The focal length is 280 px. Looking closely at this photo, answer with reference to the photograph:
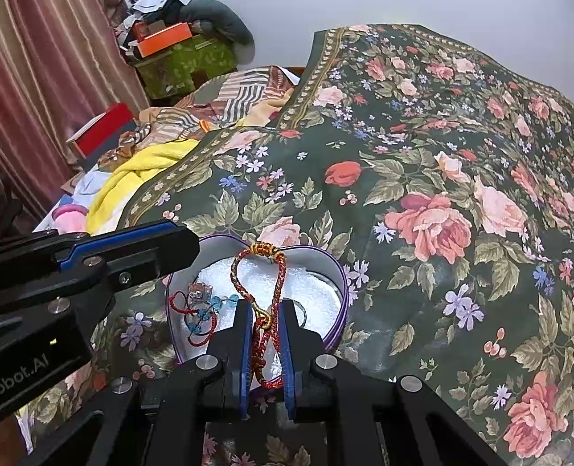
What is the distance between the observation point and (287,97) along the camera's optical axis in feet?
1.942

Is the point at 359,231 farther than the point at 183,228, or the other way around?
the point at 359,231

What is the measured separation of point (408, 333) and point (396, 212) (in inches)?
3.07

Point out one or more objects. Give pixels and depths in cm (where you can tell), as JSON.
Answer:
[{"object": "heart-shaped box", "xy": [337, 276], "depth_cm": 14.1}, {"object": "dark green floral bedspread", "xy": [424, 179], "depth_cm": 18.9}, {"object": "striped curtain", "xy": [23, 58]}, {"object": "red-and-gold braided bracelet", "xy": [277, 281]}]

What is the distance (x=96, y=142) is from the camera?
0.844 m

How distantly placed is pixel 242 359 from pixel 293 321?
0.093 ft

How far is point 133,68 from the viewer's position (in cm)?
126.5

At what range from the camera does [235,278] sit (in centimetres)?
15.0

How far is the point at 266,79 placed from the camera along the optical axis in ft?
2.826

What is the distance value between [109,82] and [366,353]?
1826mm

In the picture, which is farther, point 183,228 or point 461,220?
point 461,220

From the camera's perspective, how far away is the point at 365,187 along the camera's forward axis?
19.3cm

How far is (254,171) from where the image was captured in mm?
245

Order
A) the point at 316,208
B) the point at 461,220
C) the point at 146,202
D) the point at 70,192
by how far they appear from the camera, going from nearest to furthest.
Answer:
the point at 461,220, the point at 316,208, the point at 146,202, the point at 70,192

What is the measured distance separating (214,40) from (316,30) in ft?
1.893

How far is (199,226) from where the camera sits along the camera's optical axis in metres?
0.214

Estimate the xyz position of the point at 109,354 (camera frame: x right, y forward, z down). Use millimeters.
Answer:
(-122, 149, 86)

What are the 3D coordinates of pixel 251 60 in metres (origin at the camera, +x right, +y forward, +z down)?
(-0.199, 1.480, -1.091)
